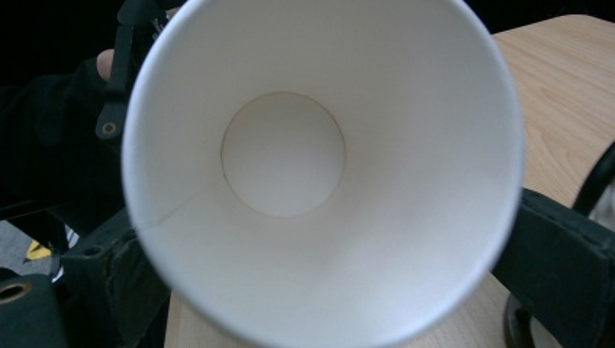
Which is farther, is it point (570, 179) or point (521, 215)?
point (570, 179)

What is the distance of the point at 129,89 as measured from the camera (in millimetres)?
128

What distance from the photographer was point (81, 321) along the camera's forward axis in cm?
5.5

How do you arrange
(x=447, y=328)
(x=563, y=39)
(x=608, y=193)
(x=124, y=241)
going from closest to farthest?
(x=124, y=241) < (x=608, y=193) < (x=447, y=328) < (x=563, y=39)

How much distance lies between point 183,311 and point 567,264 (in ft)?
0.80

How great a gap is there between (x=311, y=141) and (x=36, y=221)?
1.31 m

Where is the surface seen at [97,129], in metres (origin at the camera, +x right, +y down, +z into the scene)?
(-0.083, -0.017, 0.124)

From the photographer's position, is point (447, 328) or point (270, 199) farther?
point (447, 328)

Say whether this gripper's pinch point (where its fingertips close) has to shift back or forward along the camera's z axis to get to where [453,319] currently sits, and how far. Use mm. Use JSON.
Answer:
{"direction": "forward", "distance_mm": 85}

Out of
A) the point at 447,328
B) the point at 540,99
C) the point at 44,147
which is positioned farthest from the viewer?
the point at 540,99

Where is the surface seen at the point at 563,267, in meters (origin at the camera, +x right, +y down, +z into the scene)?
(0.053, 0.019, 0.064)

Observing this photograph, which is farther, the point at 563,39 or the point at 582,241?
the point at 563,39

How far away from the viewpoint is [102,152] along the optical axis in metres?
0.28

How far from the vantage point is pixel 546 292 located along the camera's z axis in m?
0.07

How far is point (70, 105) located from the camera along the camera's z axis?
0.25 m

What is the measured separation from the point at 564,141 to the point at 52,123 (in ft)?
1.49

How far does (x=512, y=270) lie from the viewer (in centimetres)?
7.6

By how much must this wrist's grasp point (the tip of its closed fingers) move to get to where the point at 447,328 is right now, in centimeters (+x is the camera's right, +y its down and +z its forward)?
(7.8, 9.0, 8.2)

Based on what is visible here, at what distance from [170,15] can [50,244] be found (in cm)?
129.4

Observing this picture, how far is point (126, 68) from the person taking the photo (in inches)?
5.05

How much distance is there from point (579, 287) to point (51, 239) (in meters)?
1.40

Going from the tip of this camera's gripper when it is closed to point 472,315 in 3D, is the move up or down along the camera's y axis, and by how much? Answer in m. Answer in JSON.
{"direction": "down", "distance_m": 0.083}

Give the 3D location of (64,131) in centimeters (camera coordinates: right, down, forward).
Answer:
(-20.3, -3.6, 26.2)

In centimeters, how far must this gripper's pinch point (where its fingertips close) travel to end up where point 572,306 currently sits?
6.9

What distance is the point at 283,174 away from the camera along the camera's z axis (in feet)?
0.41

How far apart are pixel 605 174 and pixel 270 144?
0.398 feet

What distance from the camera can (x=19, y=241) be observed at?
3.828 feet
